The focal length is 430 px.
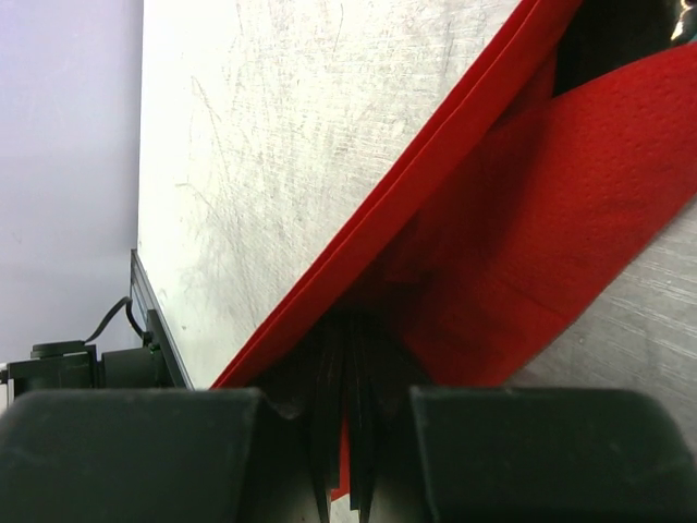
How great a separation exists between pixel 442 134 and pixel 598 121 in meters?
0.031

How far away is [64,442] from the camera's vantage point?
0.030 metres

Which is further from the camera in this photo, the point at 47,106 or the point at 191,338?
the point at 47,106

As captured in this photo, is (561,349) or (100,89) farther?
(100,89)

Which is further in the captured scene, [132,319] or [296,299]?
[132,319]

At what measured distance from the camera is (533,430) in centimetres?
3.1

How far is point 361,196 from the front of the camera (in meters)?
0.164

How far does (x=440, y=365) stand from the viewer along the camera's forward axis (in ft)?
0.414

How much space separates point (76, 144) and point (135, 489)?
0.727m

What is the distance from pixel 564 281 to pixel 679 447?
0.069 metres

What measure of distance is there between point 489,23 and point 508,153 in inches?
1.50

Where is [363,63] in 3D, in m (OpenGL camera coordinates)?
(0.006, 0.074, -0.161)

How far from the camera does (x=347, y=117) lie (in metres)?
0.170

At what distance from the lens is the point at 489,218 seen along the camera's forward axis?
0.359 ft

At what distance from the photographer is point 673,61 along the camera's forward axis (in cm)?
7.7

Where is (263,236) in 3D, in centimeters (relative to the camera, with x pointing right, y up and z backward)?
(-4.8, 1.3, -24.6)

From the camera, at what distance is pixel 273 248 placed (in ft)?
0.771

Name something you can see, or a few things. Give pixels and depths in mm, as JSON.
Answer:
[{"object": "paper napkin", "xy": [523, 251], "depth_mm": 102}]
